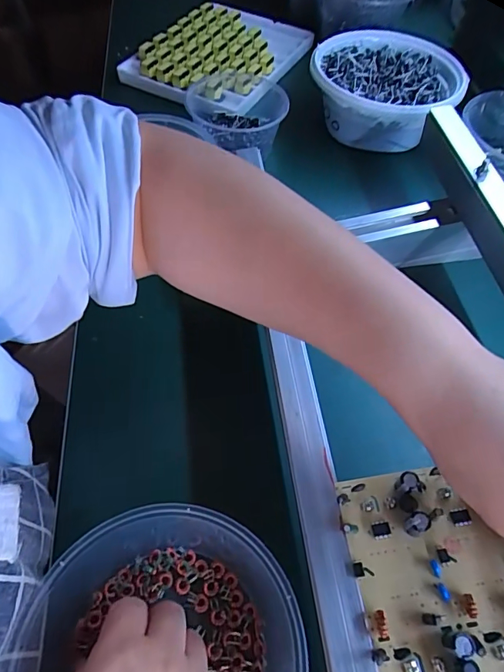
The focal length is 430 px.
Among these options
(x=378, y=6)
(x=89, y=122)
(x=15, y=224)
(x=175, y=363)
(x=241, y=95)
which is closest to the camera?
(x=15, y=224)

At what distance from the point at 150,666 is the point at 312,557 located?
9.3 centimetres

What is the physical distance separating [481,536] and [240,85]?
22.53 inches

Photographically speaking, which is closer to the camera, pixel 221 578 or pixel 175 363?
pixel 221 578

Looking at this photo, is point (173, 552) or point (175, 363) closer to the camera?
point (173, 552)

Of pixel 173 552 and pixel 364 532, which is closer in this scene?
pixel 364 532

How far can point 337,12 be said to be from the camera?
2.196 feet

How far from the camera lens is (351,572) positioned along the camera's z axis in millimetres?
225

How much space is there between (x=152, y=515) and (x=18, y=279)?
14.7 cm

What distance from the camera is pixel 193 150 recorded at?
0.758 ft

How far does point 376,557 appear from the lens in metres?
0.228

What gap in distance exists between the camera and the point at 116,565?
27.0 centimetres

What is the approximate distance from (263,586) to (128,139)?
0.270 metres

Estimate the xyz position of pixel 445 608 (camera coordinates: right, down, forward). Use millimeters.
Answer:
(95, 134, 213)

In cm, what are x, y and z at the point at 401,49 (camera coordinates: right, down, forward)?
(20.2, -38.6, 58.3)

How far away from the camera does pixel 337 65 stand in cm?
54.3

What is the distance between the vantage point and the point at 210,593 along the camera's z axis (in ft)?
0.885

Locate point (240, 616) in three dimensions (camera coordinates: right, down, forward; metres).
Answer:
(-0.007, 0.170, 0.263)

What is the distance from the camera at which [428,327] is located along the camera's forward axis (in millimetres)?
182

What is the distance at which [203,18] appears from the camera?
2.207 ft

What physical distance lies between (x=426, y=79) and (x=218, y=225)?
1.634 feet

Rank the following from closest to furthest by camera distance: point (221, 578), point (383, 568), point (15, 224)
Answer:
point (15, 224)
point (383, 568)
point (221, 578)

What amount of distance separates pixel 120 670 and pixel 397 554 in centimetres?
14.3
